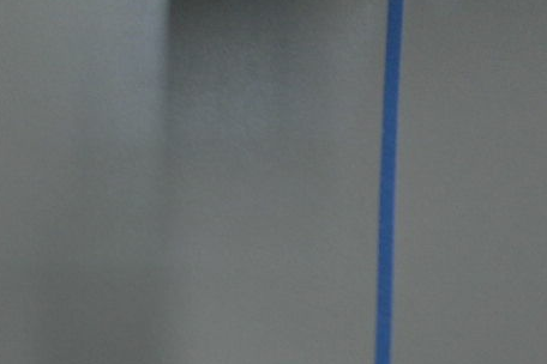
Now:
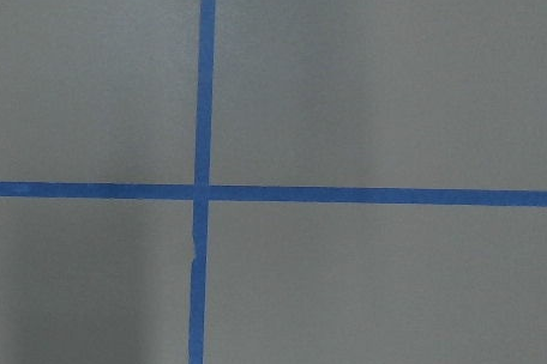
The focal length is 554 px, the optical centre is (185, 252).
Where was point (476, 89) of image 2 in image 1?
out of view
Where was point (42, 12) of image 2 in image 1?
[181, 283]
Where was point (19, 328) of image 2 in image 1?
out of view
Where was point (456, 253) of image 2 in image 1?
out of view
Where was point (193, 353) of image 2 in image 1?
out of view
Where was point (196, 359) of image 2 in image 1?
out of view
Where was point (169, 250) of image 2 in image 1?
out of view
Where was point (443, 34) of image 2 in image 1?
out of view
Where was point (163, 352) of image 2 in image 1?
out of view
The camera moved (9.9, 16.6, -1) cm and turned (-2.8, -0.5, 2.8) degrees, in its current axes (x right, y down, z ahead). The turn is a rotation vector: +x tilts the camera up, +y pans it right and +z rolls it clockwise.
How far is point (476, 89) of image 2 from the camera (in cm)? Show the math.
In image 1: out of view, so can't triangulate
Depth by eye ≈ 36.7 cm
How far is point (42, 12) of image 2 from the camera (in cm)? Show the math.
In image 1: (181, 283)
Lens distortion: small
Without the rotation = (181, 283) rotated by (2.8, 0.5, -2.8) degrees = (187, 256)
Disparity in y = 256 - 12 = 244 px
Pixels from centre = 256 - 252 = 4 px
Depth = (focal length · move down - pixels from centre · move ahead) / disparity = (554 · 16.6 - 4 · (-1)) / 244 = (9196.4 - (-4)) / 244 = 9200.4 / 244 = 37.7 cm
